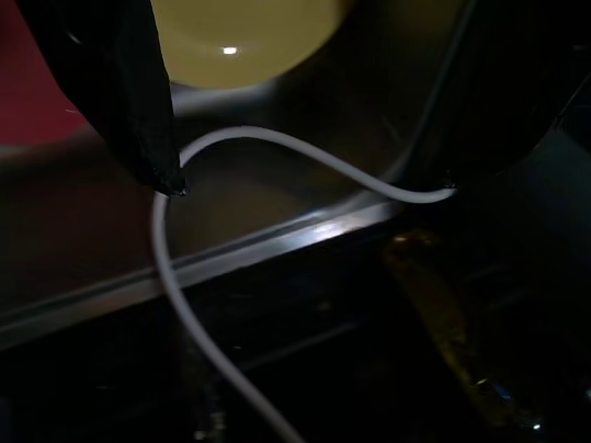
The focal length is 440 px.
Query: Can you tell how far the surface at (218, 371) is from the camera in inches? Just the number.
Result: 14.5
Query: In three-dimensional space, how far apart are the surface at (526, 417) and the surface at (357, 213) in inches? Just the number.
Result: 9.7
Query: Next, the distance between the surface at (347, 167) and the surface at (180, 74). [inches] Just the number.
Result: 6.8
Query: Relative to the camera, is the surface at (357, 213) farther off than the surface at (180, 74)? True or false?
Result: True.
